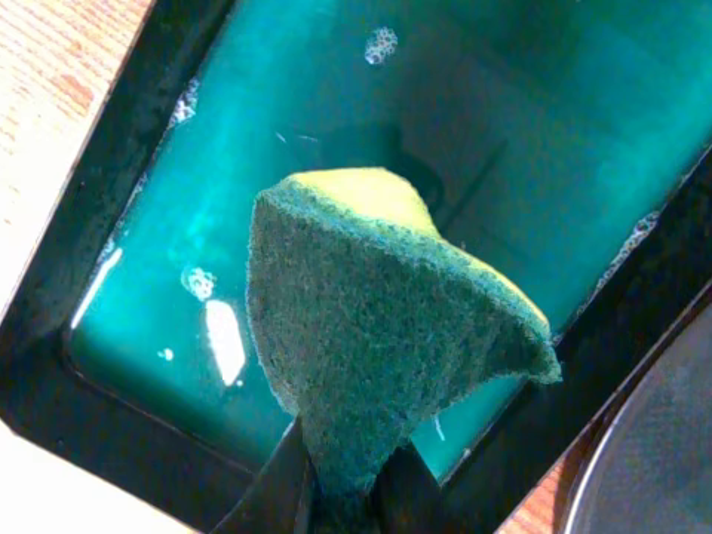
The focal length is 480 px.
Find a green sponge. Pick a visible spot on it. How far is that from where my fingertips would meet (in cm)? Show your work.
Where the fingertips would meet: at (339, 437), depth: about 9.5 cm
Green sponge: at (384, 341), depth: about 7.2 cm
Forward = object depth - fingertip depth = 7.2 - 9.5 = -2.3 cm
Right of the fingertips: about 0.7 cm
Down from the fingertips: about -2.3 cm
Total distance = sqrt(forward^2 + right^2 + down^2) = sqrt((-2.3)^2 + 0.7^2 + (-2.3)^2) = 3.3 cm
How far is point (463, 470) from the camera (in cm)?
20.2
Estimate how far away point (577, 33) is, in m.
0.17
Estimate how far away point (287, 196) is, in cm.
8.4
